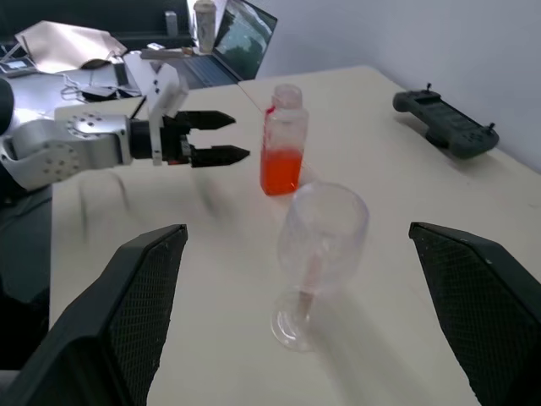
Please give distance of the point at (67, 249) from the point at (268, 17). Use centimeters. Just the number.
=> 96.0
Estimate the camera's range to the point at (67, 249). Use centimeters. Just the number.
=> 39.9
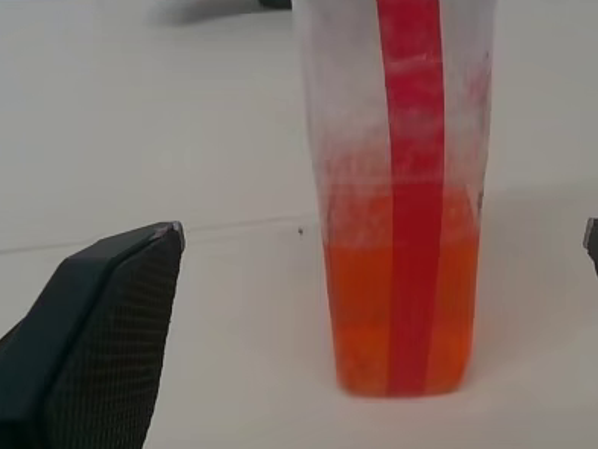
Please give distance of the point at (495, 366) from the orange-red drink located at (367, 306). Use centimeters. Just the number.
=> 5.4
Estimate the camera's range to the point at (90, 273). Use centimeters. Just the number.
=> 7.7
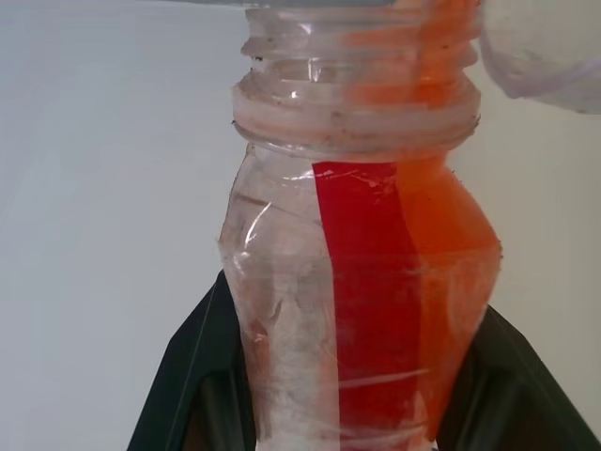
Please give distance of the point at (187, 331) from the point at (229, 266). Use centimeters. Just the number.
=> 1.4
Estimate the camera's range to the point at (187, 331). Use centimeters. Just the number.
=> 6.7
